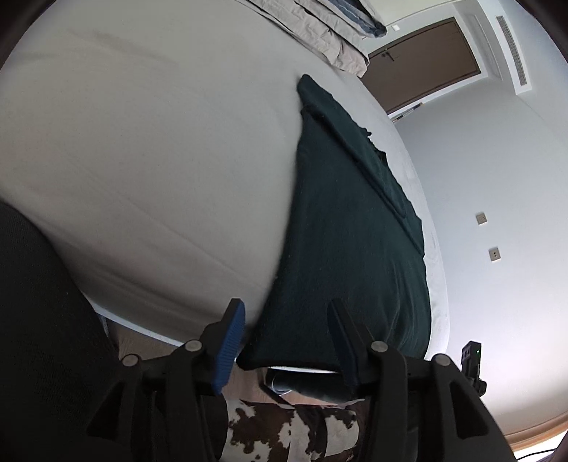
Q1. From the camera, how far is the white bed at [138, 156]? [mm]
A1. 110 millimetres

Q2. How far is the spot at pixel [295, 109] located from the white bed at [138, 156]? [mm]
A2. 243 millimetres

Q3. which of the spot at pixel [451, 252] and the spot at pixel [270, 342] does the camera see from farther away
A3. the spot at pixel [451, 252]

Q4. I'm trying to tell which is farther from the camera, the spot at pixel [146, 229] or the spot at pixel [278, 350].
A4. the spot at pixel [278, 350]

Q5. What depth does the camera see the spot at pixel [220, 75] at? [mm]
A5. 197 millimetres

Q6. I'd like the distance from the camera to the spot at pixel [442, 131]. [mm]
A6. 1892 millimetres

